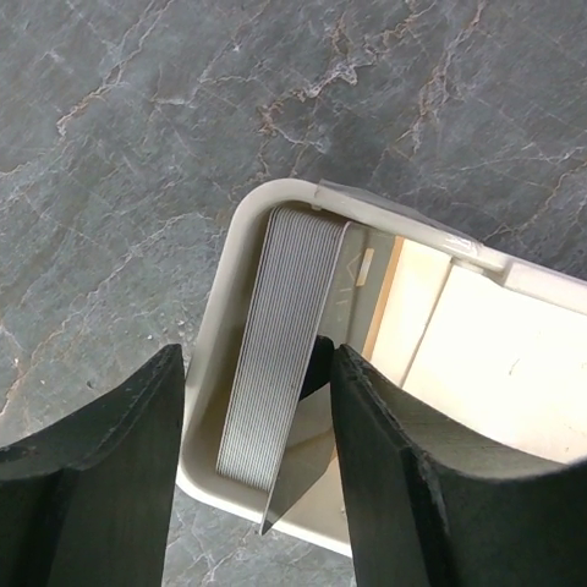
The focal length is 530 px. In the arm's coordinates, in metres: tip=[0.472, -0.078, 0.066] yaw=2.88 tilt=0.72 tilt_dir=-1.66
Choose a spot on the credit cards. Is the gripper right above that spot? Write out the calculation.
Credit cards: at (279, 332)
Going straight down, the gripper lands at: (257, 354)
Offset right in the picture ≈ 0.007 m
Offset up in the picture ≈ 0.008 m
Picture right, in the arm's axes = (cos(yaw), sin(yaw)) = (cos(2.88), sin(2.88)) = (-0.966, 0.259)
Picture up, in the arm's axes = (-sin(yaw), cos(yaw)) = (-0.259, -0.966)
Move = offset right · picture right + offset up · picture up = 0.007 · (-0.966, 0.259) + 0.008 · (-0.259, -0.966) = (-0.009, -0.006) m
Target = tip + move = (0.472, -0.078) + (-0.009, -0.006) = (0.463, -0.084) m
Distance to move = √((-0.009)² + (-0.006)²) = 0.011 m
Lined up (within 0.02 m)? 0.011 < 0.02, so yes
